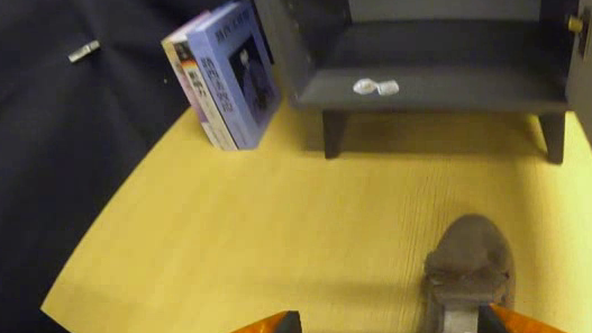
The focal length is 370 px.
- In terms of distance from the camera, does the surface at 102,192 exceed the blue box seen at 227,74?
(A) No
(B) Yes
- (B) Yes
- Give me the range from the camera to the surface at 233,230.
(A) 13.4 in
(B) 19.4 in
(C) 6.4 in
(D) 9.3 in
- (B) 19.4 in
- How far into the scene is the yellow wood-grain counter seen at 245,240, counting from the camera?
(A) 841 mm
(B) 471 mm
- (B) 471 mm
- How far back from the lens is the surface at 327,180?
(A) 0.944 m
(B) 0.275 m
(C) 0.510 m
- (C) 0.510 m
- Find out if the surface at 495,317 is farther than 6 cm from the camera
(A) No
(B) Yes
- (B) Yes
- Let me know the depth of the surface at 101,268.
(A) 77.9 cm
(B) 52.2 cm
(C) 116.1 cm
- (B) 52.2 cm
